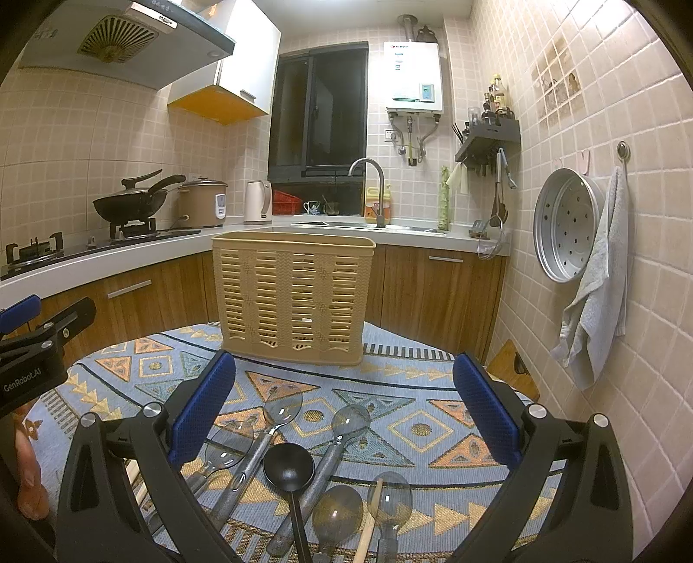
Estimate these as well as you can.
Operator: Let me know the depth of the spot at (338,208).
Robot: about 1706 mm
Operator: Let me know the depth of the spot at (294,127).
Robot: about 1650 mm
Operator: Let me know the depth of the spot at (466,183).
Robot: about 1031 mm
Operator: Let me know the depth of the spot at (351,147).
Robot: about 1589 mm
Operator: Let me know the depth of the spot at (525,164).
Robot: about 725 mm
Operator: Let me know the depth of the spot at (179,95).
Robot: about 891 mm
